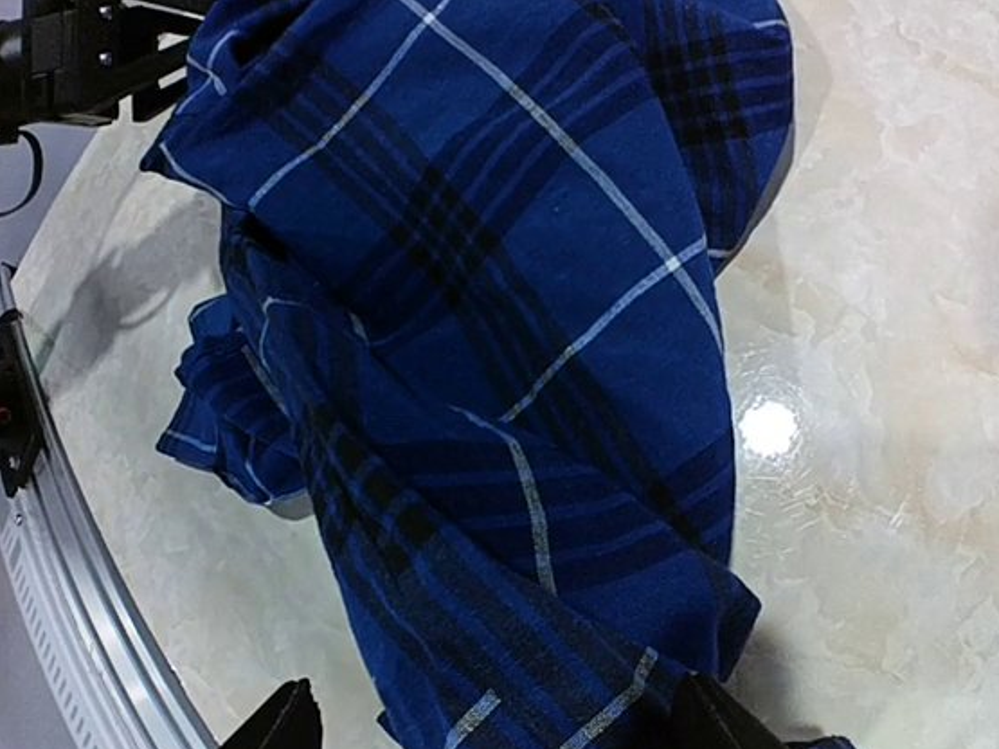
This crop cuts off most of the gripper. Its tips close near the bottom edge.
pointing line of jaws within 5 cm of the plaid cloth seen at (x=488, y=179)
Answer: no
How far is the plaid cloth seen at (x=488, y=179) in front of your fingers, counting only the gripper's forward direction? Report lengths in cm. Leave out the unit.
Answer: 13.3
